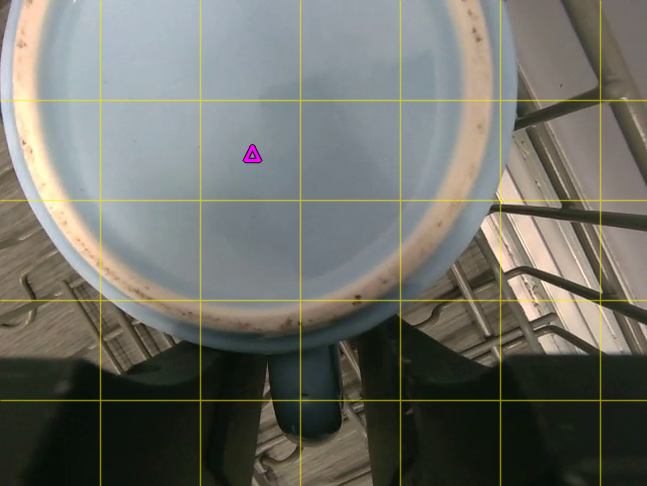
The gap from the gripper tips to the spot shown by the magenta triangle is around 0.09 m.
